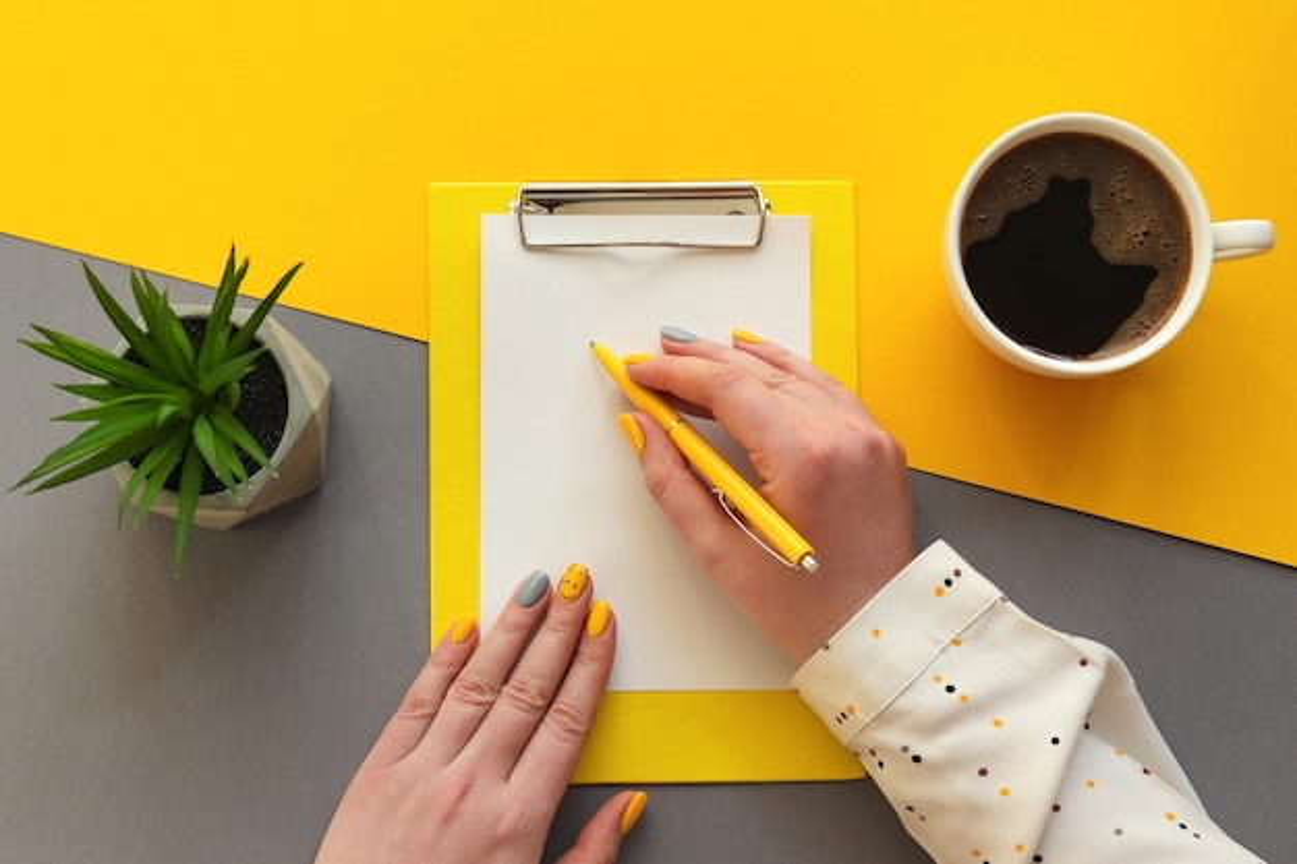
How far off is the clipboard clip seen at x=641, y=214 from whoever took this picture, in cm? about 59.2 centimetres
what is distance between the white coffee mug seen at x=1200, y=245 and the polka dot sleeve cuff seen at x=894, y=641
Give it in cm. about 20.9 centimetres
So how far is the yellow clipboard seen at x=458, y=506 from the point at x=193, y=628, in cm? about 13.1 centimetres
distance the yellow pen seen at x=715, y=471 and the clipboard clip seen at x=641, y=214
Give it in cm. about 12.7 centimetres
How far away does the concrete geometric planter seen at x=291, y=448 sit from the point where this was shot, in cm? about 53.9 centimetres
